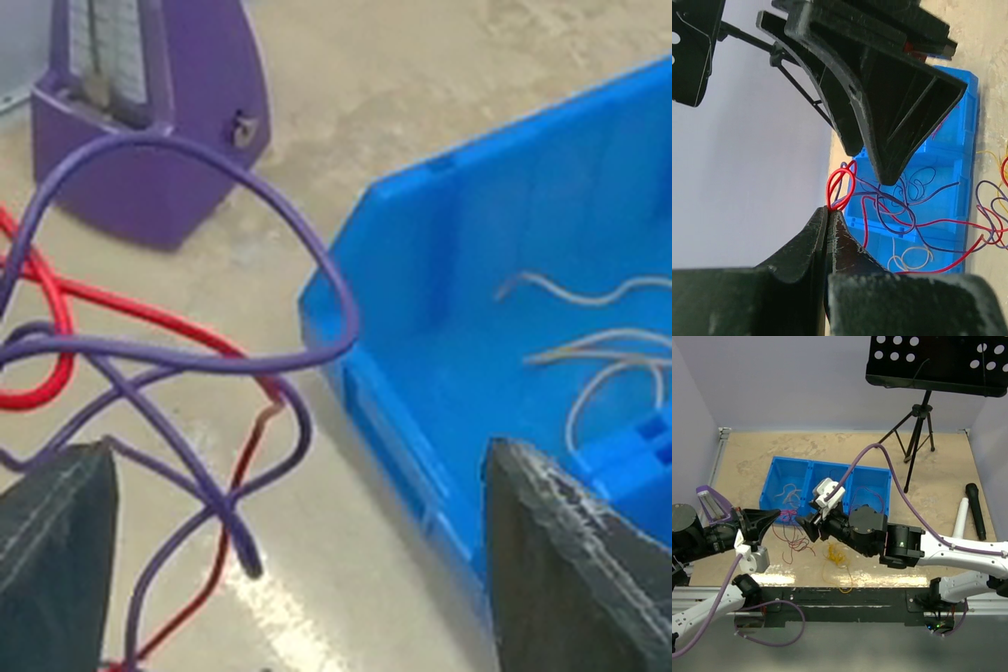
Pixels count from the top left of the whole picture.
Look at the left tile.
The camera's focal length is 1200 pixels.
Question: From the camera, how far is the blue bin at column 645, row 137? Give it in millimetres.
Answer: 542 millimetres

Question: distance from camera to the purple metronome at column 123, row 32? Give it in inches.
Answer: 21.0 inches

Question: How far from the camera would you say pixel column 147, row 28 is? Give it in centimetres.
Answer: 52.9 centimetres

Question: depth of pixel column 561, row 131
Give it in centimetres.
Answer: 50.7 centimetres

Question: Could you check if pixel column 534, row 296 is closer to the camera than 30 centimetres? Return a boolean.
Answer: False

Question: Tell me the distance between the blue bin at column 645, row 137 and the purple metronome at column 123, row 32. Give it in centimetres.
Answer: 24.0 centimetres

